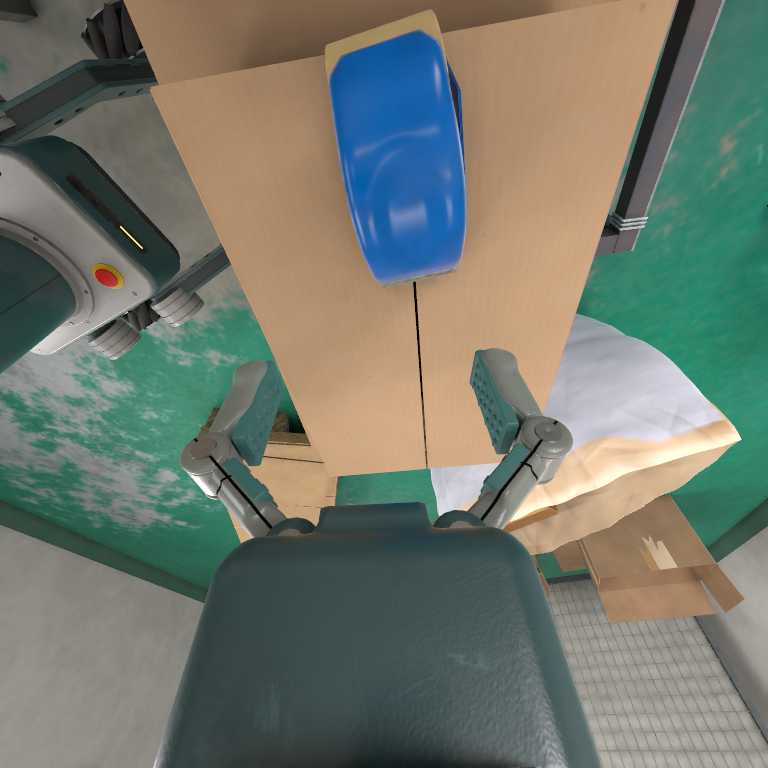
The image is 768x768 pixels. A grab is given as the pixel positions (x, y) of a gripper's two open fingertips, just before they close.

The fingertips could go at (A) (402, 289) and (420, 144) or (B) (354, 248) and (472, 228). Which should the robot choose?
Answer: B

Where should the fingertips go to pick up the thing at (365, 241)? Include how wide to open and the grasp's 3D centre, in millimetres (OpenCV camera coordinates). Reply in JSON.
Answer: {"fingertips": [[331, 201], [478, 163]], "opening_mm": 77, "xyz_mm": [10, -103, 167]}

